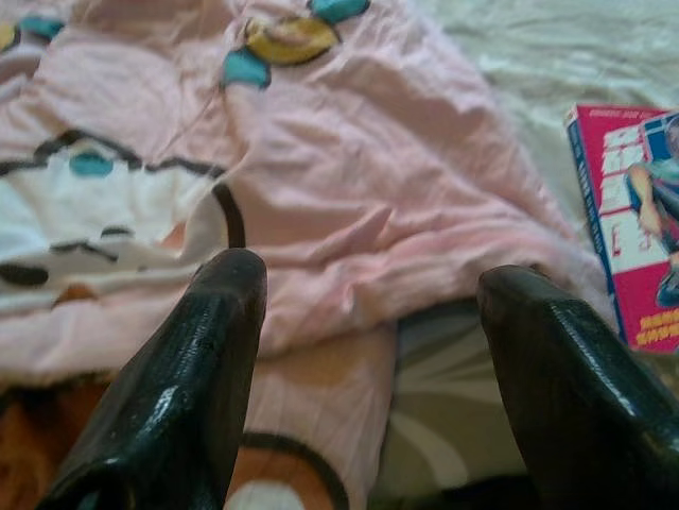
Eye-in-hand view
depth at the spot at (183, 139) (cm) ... 30.2
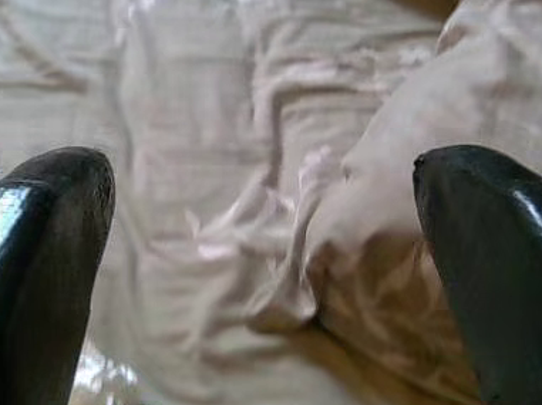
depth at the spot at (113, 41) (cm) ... 62.3
